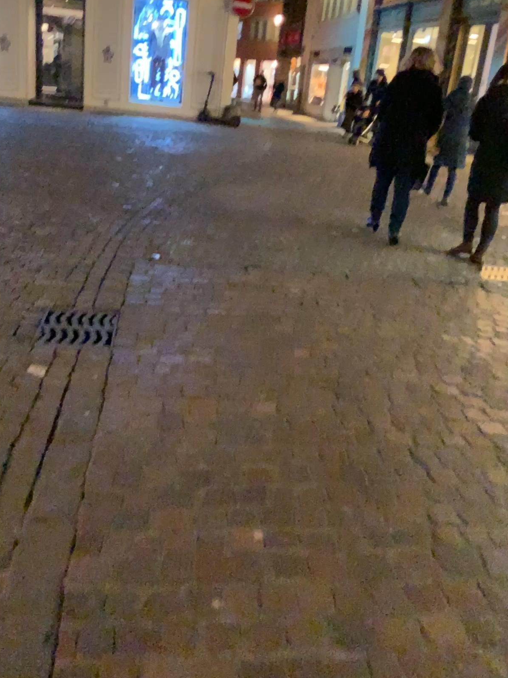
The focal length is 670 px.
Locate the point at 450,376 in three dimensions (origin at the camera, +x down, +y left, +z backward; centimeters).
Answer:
(18, -95, -328)

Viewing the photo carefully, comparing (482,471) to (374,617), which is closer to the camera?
(374,617)

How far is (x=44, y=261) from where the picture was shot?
14.5 ft

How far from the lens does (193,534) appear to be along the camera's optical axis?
1998mm

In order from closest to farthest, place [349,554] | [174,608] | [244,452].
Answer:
[174,608], [349,554], [244,452]

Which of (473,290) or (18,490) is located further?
(473,290)

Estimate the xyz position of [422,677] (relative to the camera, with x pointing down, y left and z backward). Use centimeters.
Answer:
(78, -39, -159)

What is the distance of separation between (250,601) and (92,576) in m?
0.43

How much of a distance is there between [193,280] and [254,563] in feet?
8.71

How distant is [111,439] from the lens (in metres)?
2.46

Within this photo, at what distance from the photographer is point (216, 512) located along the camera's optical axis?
2.10 m

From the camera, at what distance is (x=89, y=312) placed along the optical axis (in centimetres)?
367

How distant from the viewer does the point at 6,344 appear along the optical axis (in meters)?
3.15

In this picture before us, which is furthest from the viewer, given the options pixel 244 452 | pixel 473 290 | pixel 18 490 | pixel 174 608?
pixel 473 290

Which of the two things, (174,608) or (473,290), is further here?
(473,290)

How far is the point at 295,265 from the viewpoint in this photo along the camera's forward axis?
15.9 feet

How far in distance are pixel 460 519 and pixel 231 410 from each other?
0.97 meters

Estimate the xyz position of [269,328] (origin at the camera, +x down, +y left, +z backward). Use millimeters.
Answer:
(-58, -86, -3644)

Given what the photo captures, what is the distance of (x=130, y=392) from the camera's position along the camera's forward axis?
284 centimetres

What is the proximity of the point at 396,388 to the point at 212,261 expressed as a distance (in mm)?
2081

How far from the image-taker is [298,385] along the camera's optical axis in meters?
3.00

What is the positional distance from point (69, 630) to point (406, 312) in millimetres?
2971

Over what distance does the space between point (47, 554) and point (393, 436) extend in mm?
1371
